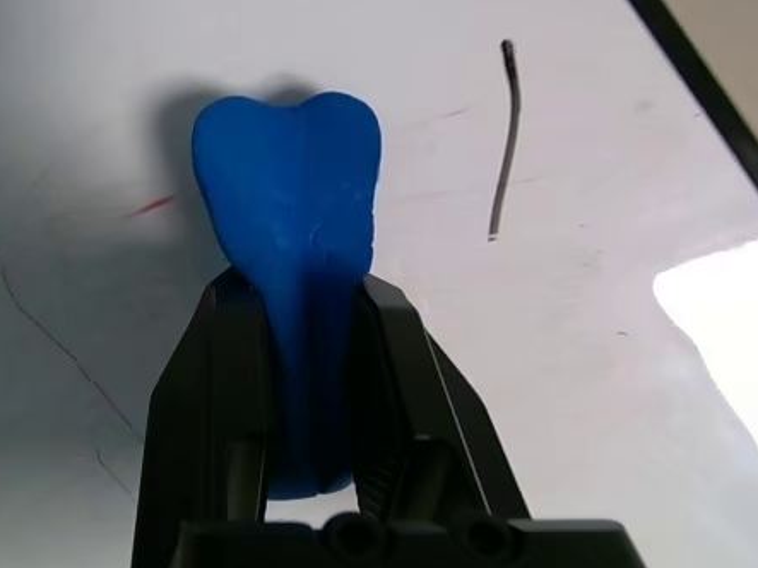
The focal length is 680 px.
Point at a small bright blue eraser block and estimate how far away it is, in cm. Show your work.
Location: (286, 175)
Edge pixels: (285, 106), (299, 496)
Size in the image = sqrt((299 - 285)^2 + (496 - 106)^2) = 390 px
Physical size ≈ 6.9 cm
Distance = focal length * physical size / size in the image = 680 * 6.9 / 390 = 12.0 cm
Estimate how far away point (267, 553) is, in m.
0.062
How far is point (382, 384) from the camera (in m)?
0.095
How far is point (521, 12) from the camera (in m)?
0.140
